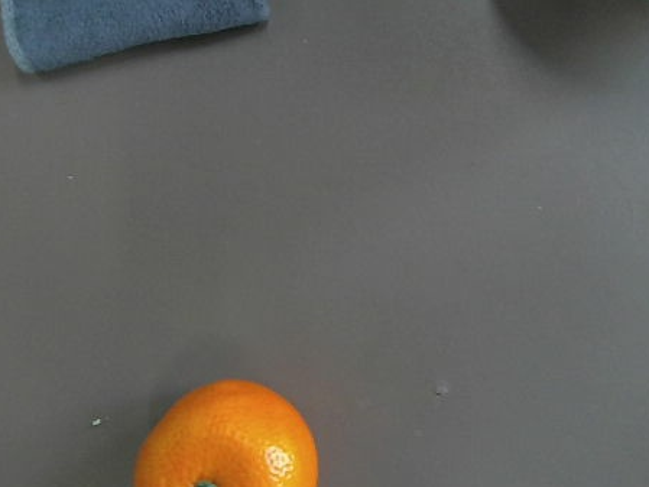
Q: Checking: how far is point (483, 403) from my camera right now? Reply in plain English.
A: Its depth is about 28.9 centimeters.
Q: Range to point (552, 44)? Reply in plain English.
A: Point (552, 44) sits about 30.1 centimeters away.
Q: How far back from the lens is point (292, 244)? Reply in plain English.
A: I'd estimate 30.6 centimeters.
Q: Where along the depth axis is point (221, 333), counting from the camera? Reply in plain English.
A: Depth: 30.6 centimeters.
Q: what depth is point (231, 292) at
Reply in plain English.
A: Maybe 30.7 centimeters.
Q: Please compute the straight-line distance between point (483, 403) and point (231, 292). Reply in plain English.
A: Somewhere around 12.3 centimeters.
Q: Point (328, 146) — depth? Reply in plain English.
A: About 30.8 centimeters from the camera.
